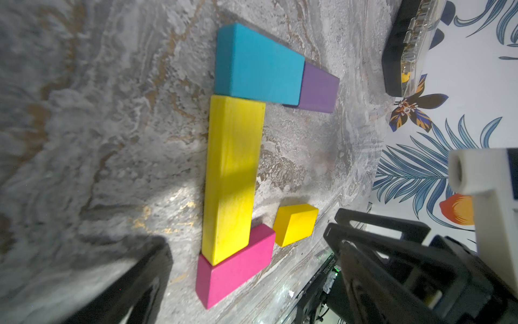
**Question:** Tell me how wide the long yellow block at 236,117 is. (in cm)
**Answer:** 3.0cm

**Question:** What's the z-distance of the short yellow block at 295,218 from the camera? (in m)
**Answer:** 0.164m

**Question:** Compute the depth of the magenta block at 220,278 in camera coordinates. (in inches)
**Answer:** 4.3in

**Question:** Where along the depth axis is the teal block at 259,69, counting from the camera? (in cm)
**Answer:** 9.3cm

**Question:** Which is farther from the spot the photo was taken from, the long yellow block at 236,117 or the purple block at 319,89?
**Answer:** The purple block

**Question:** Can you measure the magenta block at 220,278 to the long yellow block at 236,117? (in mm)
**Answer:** 91mm

